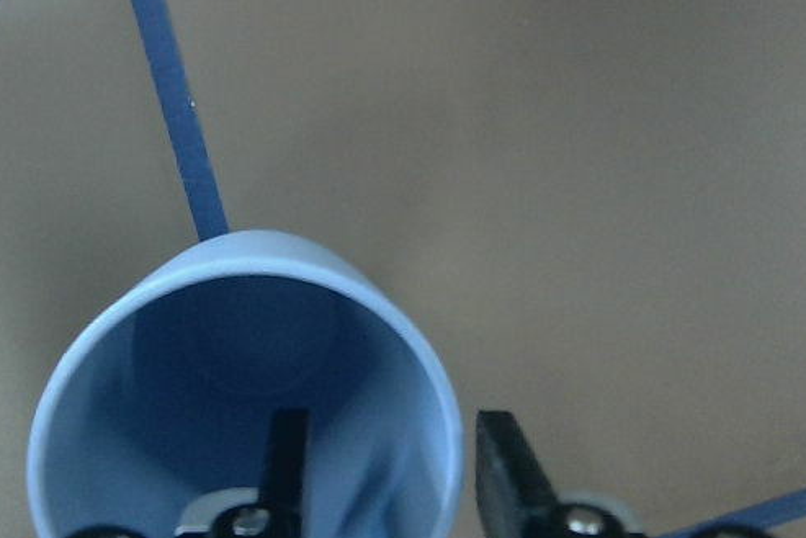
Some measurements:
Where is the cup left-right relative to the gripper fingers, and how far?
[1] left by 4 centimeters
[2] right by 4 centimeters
1
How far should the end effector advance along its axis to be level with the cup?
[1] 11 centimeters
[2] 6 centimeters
2
